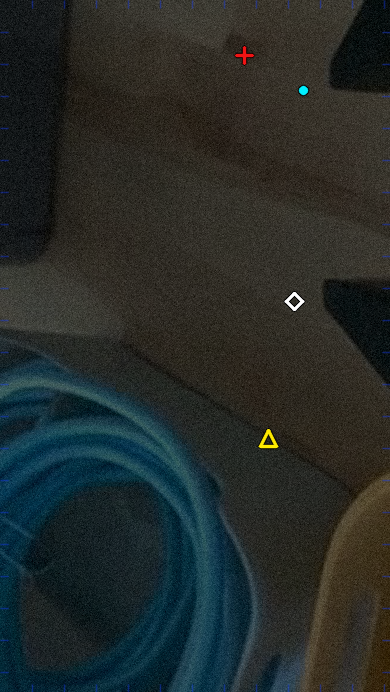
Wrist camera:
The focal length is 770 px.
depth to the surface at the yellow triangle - 32 centimeters
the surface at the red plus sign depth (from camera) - 32 centimeters
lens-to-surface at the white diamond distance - 31 centimeters
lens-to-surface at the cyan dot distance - 30 centimeters
